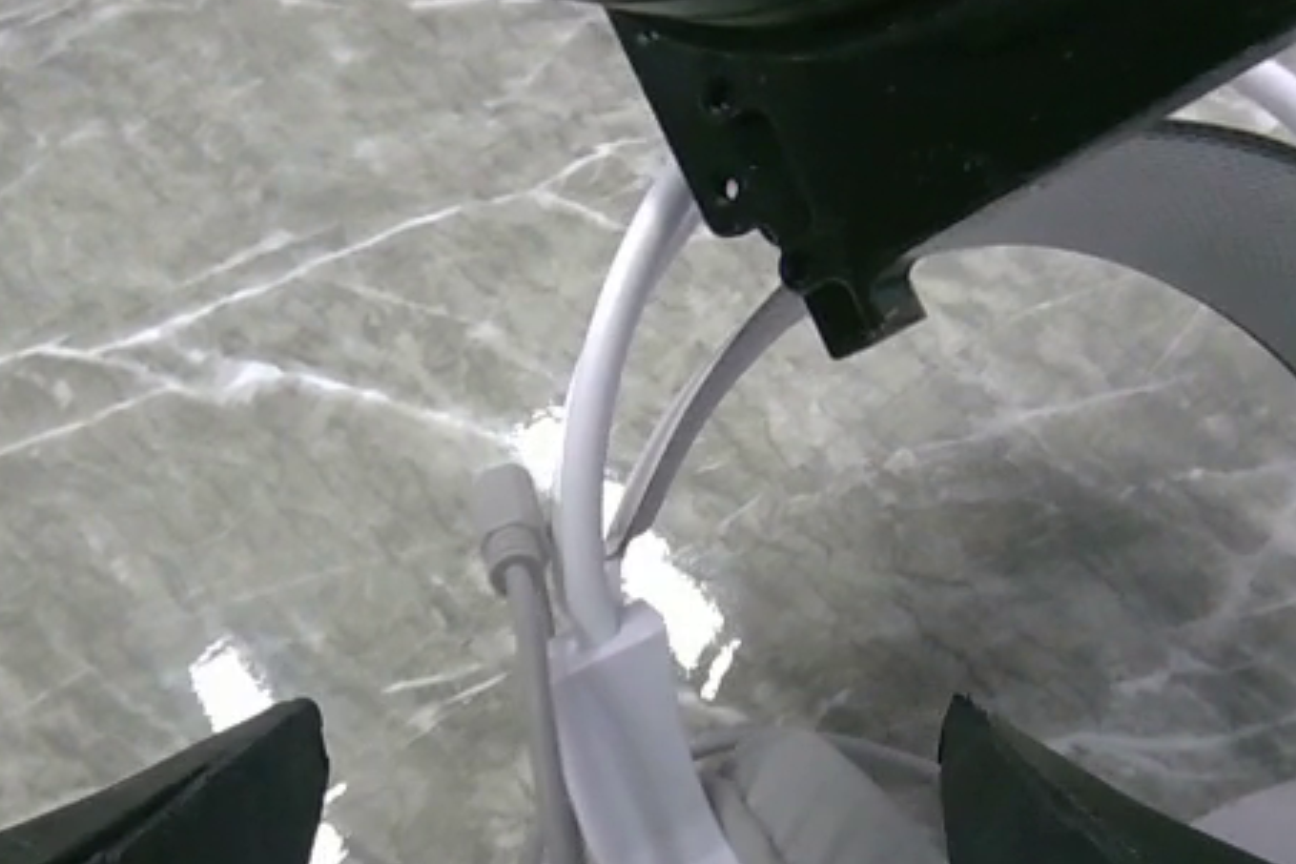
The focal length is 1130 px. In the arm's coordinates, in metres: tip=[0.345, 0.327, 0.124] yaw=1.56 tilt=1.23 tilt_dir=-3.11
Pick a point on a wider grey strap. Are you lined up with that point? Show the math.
Wider grey strap: at (1231, 216)
Where the gripper would land if it went straight down: (643, 757)
Offset right in the picture ≈ 0.096 m
Offset up in the picture ≈ 0.085 m
Picture right, in the arm's axes = (cos(yaw), sin(yaw)) = (cos(1.56), sin(1.56)) = (0.011, 1.000)
Picture up, in the arm's axes = (-sin(yaw), cos(yaw)) = (-1.000, 0.011)
Move = offset right × picture right + offset up × picture up = 0.096 × (0.011, 1.000) + 0.085 × (-1.000, 0.011) = (-0.084, 0.097) m
Target = tip + move = (0.345, 0.327) + (-0.084, 0.097) = (0.261, 0.424) m
Distance to move = √((-0.084)² + 0.097²) = 0.128 m
Lined up (within 0.02 m)? 0.128 ≥ 0.02, so no
